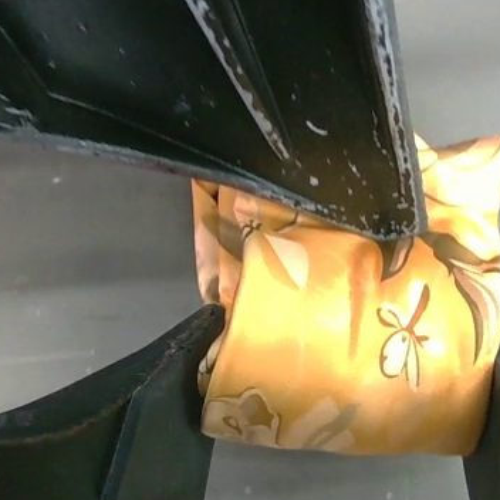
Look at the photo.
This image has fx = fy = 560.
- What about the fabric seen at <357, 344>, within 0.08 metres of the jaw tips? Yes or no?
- Yes.
